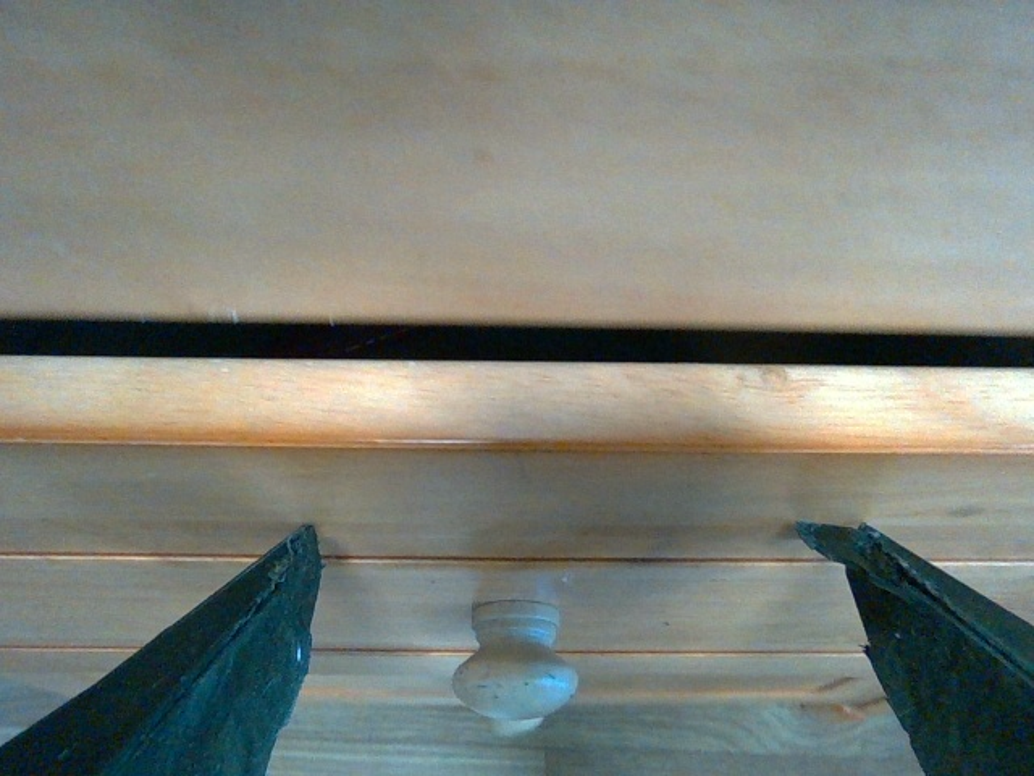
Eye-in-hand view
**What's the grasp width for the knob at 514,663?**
1.8 cm

